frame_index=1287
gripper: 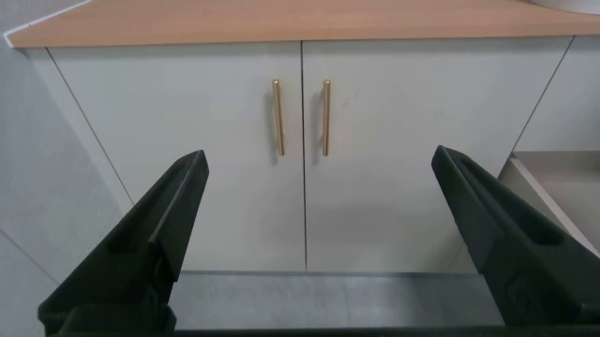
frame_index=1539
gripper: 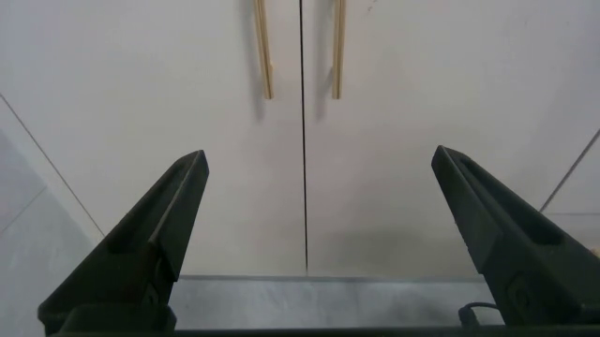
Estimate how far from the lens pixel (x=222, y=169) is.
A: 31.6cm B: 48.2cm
B: 48.2cm

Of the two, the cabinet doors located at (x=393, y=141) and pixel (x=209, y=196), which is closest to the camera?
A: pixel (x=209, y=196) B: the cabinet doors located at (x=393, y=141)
B: the cabinet doors located at (x=393, y=141)

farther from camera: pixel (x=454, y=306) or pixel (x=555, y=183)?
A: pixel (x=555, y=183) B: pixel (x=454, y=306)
B: pixel (x=454, y=306)

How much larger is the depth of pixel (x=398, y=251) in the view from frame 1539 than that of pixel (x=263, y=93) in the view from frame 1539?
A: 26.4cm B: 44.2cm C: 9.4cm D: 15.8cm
A: 26.4cm

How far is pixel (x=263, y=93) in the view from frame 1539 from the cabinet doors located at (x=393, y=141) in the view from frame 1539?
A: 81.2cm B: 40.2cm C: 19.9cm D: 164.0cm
C: 19.9cm

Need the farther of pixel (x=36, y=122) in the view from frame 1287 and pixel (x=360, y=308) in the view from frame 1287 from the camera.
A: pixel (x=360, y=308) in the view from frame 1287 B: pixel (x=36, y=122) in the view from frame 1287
A: pixel (x=360, y=308) in the view from frame 1287

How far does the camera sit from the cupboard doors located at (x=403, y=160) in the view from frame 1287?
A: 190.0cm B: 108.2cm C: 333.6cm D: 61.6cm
D: 61.6cm

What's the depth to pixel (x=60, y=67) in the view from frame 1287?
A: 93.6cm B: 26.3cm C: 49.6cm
C: 49.6cm

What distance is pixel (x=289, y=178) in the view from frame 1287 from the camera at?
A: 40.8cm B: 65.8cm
B: 65.8cm

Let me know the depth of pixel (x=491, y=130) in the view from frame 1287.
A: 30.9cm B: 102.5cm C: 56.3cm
C: 56.3cm

